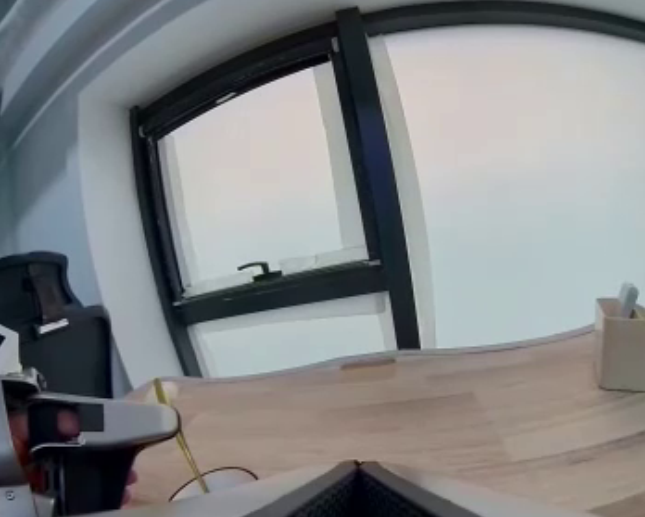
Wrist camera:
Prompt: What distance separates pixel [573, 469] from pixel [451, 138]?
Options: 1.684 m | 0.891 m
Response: 0.891 m

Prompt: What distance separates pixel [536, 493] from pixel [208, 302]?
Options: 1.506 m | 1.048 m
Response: 1.048 m

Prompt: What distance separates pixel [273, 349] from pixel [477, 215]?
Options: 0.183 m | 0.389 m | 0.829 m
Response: 0.829 m

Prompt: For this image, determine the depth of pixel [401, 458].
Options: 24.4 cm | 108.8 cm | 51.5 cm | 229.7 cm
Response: 24.4 cm

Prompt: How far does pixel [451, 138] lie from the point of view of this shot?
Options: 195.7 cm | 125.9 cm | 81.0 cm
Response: 81.0 cm

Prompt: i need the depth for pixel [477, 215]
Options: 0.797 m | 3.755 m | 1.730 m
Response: 0.797 m

